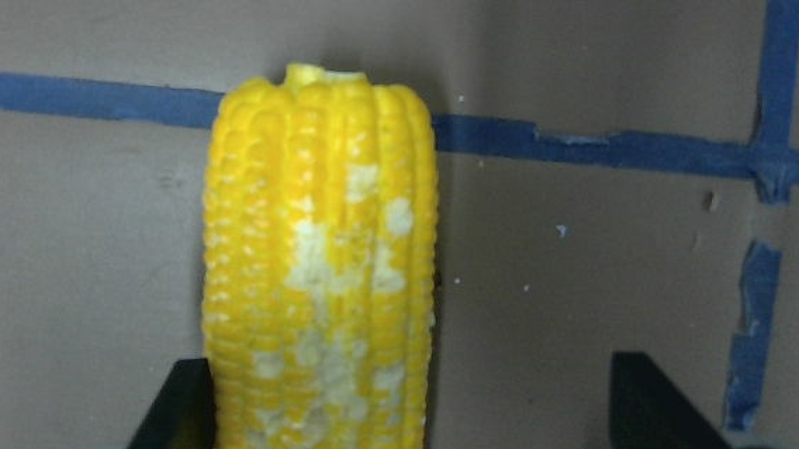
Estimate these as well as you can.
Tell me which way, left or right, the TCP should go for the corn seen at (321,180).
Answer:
left
